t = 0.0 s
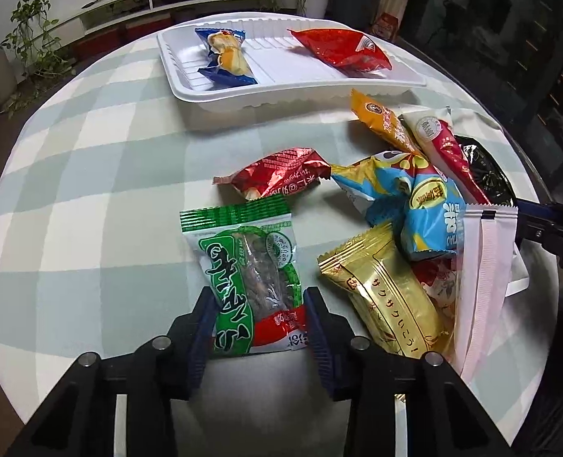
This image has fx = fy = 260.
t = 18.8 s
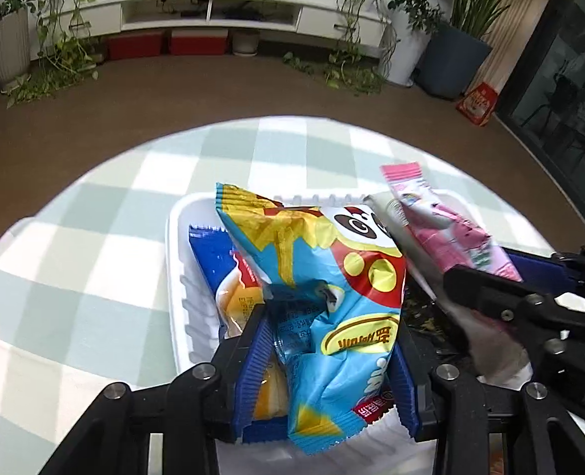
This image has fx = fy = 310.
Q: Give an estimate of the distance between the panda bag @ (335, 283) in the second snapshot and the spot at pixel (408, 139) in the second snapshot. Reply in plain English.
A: Roughly 58.1 inches in a straight line.
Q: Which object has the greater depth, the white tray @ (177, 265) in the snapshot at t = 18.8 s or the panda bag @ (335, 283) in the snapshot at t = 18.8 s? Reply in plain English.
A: Looks like the white tray.
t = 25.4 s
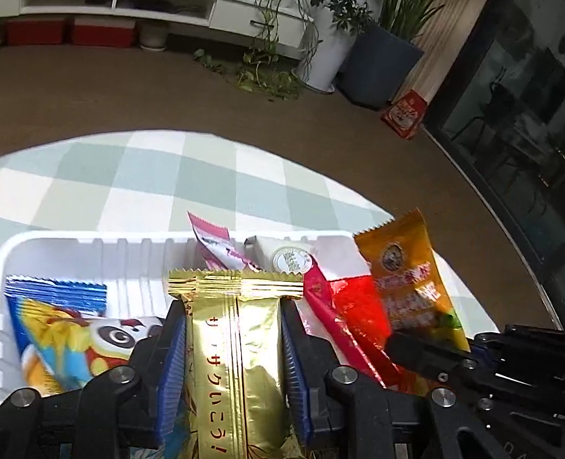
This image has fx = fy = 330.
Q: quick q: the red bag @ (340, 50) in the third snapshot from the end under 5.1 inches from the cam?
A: no
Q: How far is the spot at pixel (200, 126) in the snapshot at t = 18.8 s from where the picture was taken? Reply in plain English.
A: I'd estimate 43.7 inches.
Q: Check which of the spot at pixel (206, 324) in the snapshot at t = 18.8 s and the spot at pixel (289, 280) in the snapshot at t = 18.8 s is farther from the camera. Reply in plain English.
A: The spot at pixel (206, 324) in the snapshot at t = 18.8 s, it's more distant.
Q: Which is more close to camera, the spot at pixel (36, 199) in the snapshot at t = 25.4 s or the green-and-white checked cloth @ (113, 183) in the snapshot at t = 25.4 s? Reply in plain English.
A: I'd say the spot at pixel (36, 199) in the snapshot at t = 25.4 s.
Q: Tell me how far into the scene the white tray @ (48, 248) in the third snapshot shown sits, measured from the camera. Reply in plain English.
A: Somewhere near 6.4 inches.
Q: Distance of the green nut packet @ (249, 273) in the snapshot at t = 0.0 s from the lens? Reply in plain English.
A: The camera is 4.3 inches from the green nut packet @ (249, 273) in the snapshot at t = 0.0 s.
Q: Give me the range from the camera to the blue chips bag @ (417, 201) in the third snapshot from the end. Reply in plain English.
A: Depth: 4.5 inches.
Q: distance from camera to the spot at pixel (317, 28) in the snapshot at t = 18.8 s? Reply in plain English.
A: About 56.1 inches.
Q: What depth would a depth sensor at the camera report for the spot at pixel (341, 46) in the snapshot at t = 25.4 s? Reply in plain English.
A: It's 68.8 inches away.
